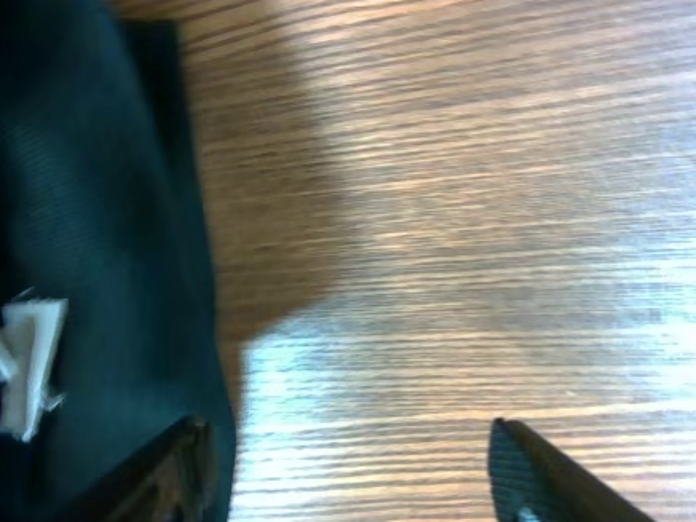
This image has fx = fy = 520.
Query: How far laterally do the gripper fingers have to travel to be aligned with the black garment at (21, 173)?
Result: 0.089m left to line up with the black garment at (21, 173).
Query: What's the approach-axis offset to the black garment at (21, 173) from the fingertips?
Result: That'd be 0.062m.
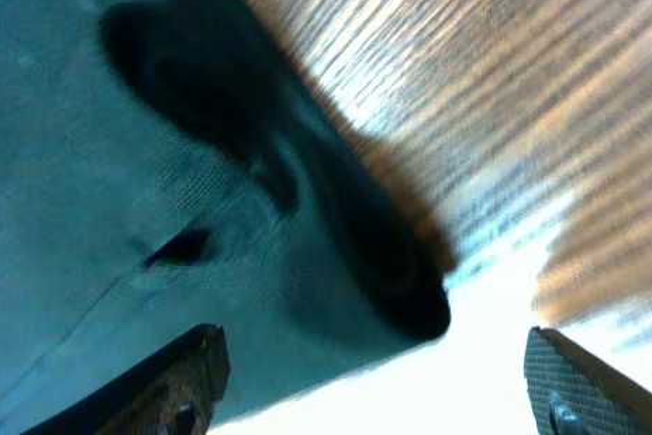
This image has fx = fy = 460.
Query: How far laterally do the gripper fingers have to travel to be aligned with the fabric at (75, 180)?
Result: 0.085m left to line up with the fabric at (75, 180).
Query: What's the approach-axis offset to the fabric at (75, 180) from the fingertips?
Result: That'd be 0.044m.
